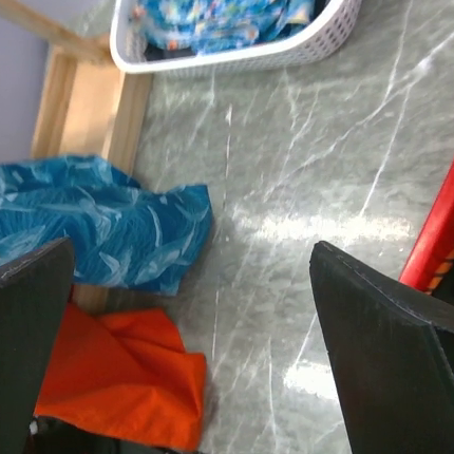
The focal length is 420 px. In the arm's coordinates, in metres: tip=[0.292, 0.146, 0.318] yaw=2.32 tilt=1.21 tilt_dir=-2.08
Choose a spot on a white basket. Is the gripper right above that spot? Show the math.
White basket: pixel (320, 32)
Where the gripper would land: (413, 276)
Gap right in the image ≈ -0.042 m
Gap up in the image ≈ 0.231 m
Image right, in the arm's axes = (cos(yaw), sin(yaw)) = (cos(2.32), sin(2.32)) = (-0.681, 0.732)
Image up, in the arm's axes = (-sin(yaw), cos(yaw)) = (-0.732, -0.681)
Move = gap right × image right + gap up × image up = -0.042 × (-0.681, 0.732) + 0.231 × (-0.732, -0.681) = (-0.140, -0.188) m
New position = tip + move = (0.292, 0.146) + (-0.140, -0.188) = (0.152, -0.042) m
Distance to move = √((-0.140)² + (-0.188)²) = 0.234 m
Lined up (within 0.02 m)? 0.234 ≥ 0.02, so no
